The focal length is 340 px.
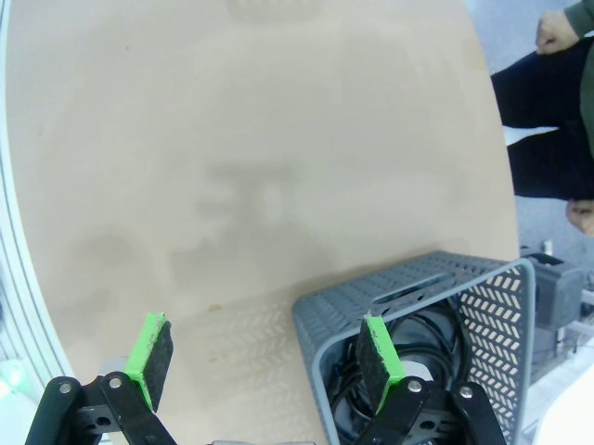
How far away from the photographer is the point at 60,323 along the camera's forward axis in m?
0.294

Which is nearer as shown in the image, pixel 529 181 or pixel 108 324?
pixel 108 324

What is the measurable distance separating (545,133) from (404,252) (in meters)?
0.583

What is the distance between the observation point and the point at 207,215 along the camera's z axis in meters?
0.318

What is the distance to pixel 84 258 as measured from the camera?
0.970 feet

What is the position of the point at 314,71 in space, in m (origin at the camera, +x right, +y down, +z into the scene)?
(0.018, -0.164, 0.324)

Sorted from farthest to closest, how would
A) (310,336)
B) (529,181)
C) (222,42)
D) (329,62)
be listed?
(529,181)
(329,62)
(222,42)
(310,336)

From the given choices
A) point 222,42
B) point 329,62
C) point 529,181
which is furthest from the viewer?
point 529,181

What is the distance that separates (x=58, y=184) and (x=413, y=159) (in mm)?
383

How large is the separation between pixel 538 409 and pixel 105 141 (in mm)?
2198

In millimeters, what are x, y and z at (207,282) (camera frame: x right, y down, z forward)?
(-89, 52, 324)

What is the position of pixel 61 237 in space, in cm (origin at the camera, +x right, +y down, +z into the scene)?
(-24.2, 0.8, 28.8)

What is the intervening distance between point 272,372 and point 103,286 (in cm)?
20.2

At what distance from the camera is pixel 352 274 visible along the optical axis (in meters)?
0.356

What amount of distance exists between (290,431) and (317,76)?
409mm

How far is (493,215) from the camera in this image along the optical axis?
39.0 cm

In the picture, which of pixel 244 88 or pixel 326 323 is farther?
pixel 244 88

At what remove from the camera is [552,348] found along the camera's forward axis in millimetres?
1589

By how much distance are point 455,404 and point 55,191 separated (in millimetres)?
366

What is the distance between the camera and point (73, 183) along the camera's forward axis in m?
0.286

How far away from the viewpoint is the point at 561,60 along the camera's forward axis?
469mm

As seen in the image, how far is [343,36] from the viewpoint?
0.326 m

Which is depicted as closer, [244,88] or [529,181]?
[244,88]
